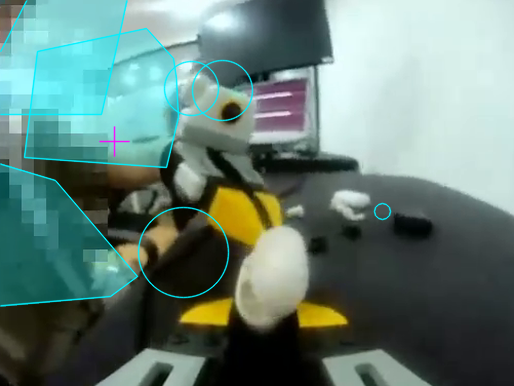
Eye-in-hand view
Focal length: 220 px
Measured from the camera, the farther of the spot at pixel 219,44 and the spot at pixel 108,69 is the spot at pixel 108,69.
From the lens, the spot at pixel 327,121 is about 194 centimetres away.
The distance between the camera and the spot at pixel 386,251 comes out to 19 centimetres.
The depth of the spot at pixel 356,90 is 121 centimetres.
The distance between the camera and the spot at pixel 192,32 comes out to 243 centimetres.
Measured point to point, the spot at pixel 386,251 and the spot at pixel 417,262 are 4 centimetres apart.
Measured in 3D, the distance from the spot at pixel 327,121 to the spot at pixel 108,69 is 335 centimetres.
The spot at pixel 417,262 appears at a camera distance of 16 centimetres.
